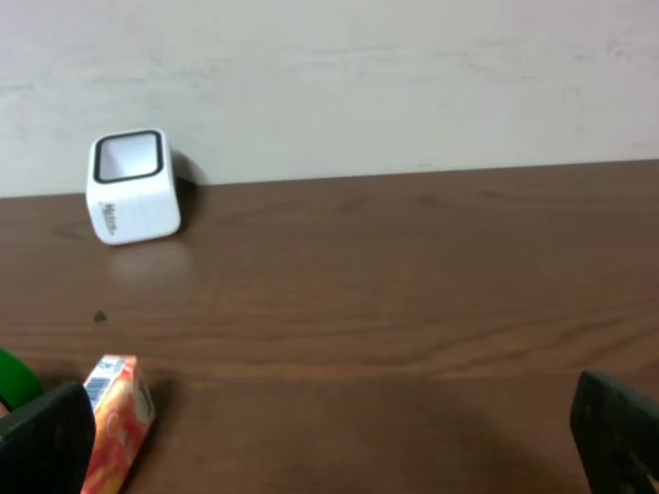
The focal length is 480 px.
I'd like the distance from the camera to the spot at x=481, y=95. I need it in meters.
0.538 meters.
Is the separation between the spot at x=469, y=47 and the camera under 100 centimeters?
Yes.
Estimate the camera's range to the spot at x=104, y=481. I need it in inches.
9.3 inches.
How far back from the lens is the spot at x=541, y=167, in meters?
0.575 meters.
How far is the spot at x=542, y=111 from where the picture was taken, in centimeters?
54.7 centimeters.
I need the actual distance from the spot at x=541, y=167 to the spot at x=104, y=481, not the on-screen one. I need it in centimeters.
54.6 centimeters.
